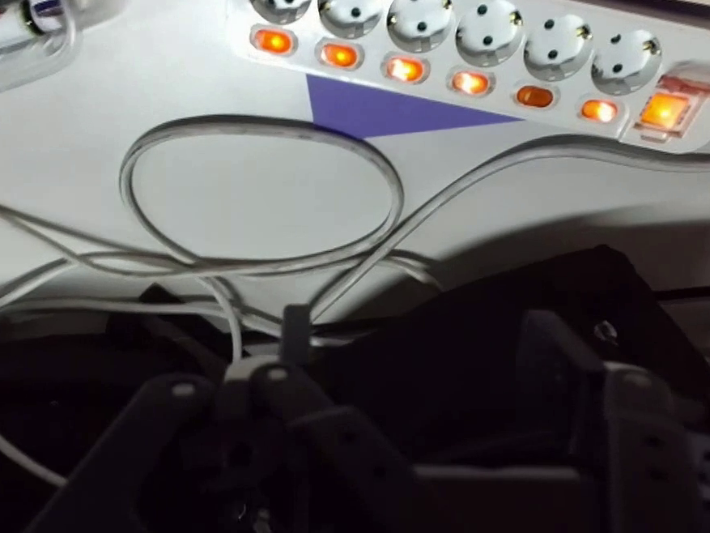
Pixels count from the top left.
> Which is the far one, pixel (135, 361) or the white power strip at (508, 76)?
pixel (135, 361)
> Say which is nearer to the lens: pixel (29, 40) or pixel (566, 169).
pixel (29, 40)
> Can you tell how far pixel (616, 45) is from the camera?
~0.379 m
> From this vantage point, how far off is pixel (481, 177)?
~0.456 m
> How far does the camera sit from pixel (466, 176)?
~0.457 m
